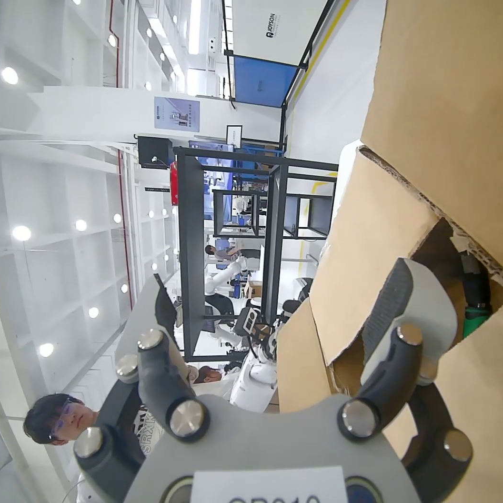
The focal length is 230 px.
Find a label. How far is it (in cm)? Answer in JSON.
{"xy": [302, 484], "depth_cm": 5.4}
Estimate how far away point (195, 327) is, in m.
0.874
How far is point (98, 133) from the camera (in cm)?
324.0
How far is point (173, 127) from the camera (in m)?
3.255
